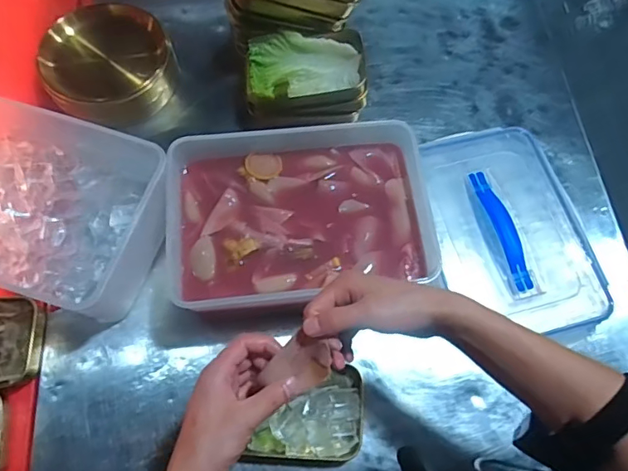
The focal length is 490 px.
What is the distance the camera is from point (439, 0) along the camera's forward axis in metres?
0.878

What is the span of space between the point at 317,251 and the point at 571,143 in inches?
18.51

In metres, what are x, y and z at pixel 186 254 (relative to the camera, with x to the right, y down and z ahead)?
(-0.155, 0.024, 0.589)

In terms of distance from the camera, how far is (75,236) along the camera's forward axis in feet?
2.171

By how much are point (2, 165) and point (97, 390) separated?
342 millimetres

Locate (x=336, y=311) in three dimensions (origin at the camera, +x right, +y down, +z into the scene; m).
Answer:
(0.019, 0.063, 0.404)

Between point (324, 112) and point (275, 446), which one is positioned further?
point (324, 112)

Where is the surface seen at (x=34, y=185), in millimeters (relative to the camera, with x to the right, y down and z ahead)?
(-390, -70, 679)

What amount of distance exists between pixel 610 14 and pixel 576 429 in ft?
7.962

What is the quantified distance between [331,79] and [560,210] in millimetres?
383

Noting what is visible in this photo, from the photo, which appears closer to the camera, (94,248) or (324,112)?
(94,248)

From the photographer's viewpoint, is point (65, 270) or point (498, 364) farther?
point (65, 270)

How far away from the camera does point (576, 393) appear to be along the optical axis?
0.365 m

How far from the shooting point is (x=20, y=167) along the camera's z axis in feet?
2.227

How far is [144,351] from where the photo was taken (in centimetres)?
62.8

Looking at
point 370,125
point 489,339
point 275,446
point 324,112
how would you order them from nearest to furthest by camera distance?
point 489,339
point 275,446
point 370,125
point 324,112

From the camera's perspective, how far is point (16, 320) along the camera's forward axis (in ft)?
1.983

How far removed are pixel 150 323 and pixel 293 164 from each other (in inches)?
11.09

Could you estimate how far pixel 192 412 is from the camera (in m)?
0.398

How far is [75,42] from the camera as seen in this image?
732 millimetres

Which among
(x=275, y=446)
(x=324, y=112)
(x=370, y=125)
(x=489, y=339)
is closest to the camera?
(x=489, y=339)

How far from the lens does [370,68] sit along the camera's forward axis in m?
0.809

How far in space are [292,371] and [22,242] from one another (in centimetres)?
44.1
